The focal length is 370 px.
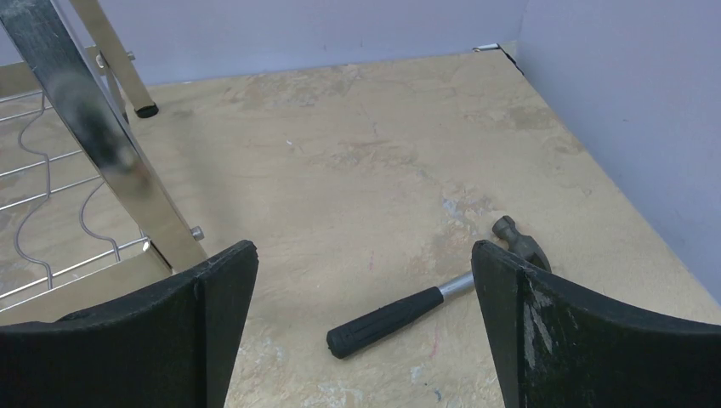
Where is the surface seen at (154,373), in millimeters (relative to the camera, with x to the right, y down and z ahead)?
(-46, 35, 79)

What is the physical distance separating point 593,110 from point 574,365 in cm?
37.6

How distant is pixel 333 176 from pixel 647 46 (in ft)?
0.953

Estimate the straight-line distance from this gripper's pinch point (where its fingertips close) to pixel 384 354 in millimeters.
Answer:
115

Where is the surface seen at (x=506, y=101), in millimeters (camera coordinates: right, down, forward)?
(156, -122, 414)

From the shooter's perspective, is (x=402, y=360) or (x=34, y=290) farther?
(x=34, y=290)

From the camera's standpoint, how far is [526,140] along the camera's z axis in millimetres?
369

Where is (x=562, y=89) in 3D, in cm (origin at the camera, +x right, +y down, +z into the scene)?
(22.3, -13.8, 41.9)

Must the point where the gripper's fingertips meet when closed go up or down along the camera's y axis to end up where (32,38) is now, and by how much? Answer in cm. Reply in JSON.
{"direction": "up", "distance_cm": 8.1}

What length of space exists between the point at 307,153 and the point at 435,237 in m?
0.152

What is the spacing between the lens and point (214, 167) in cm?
35.0

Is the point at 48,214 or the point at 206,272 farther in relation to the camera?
the point at 48,214

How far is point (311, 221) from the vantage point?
1.002ft

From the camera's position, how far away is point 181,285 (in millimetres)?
96

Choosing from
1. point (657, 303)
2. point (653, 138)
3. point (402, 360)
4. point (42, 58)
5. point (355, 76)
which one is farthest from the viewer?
point (355, 76)

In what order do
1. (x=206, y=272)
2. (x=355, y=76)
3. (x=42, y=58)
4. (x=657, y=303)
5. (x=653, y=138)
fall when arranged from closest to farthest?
1. (x=206, y=272)
2. (x=42, y=58)
3. (x=657, y=303)
4. (x=653, y=138)
5. (x=355, y=76)

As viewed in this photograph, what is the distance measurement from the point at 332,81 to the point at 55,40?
32.6cm

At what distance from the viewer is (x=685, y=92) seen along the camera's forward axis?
28.0cm

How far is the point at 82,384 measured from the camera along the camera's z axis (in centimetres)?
6.0

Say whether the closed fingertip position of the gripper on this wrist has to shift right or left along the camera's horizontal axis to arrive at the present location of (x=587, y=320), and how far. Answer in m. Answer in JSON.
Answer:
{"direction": "right", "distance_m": 0.045}

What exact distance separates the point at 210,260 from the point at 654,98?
36.3cm

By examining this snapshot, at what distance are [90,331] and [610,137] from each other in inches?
16.40

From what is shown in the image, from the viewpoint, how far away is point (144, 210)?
0.607ft

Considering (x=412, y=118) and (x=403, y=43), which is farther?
(x=403, y=43)

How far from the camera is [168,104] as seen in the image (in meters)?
0.419

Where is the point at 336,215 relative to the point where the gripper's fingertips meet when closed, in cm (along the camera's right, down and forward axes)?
(-2.4, -1.1, 16.0)

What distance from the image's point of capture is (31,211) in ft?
1.037
